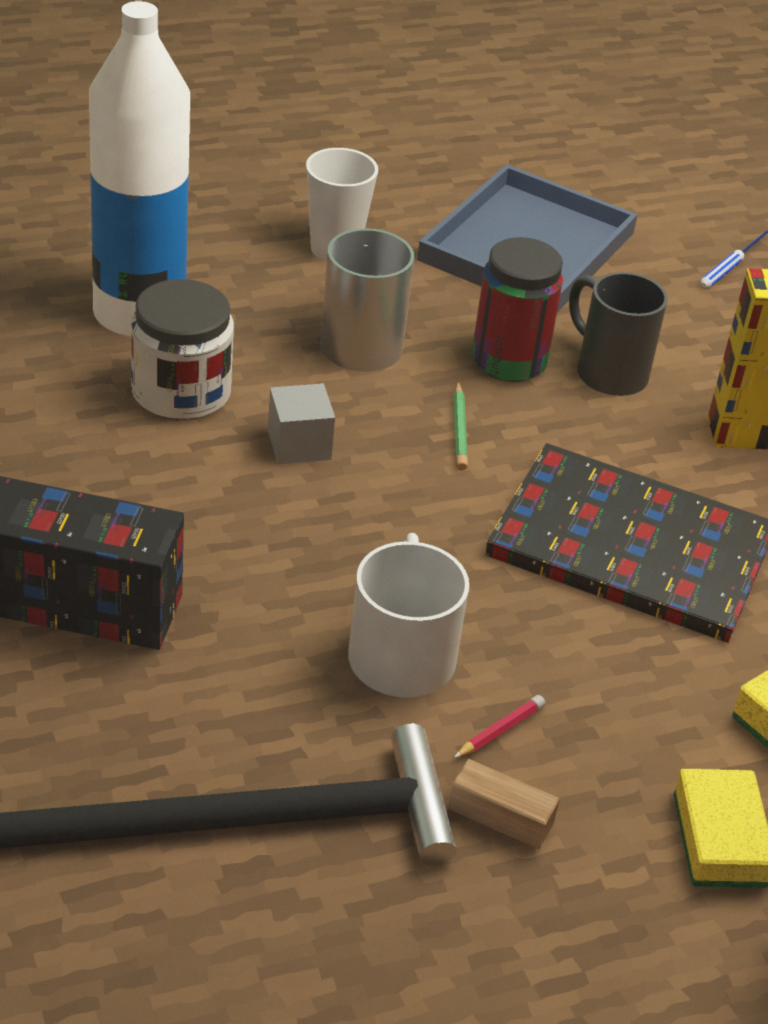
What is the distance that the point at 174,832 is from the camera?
1288 mm

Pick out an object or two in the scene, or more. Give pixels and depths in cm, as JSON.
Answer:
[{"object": "pencil", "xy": [460, 429], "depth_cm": 164.9}, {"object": "sponge", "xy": [723, 828], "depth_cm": 130.7}]

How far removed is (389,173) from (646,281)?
393mm

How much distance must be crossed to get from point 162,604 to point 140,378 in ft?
0.963

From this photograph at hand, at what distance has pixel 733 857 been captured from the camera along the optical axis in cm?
128.8

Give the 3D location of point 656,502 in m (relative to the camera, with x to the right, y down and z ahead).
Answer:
(0.236, -0.008, 1.587)

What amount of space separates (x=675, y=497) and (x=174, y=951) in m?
0.621

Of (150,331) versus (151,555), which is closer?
(151,555)

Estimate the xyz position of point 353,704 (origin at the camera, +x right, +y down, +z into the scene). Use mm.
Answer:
(-23, 148, 1404)

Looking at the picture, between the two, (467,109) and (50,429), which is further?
(467,109)

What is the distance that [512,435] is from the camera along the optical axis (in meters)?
1.665

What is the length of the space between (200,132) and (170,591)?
0.759 m

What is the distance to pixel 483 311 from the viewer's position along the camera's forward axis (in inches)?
66.54

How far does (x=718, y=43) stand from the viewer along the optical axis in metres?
2.279

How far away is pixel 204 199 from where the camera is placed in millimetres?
1911

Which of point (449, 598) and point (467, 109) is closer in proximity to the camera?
point (449, 598)

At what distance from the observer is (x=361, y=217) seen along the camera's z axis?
71.47 inches

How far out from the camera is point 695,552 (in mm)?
1543
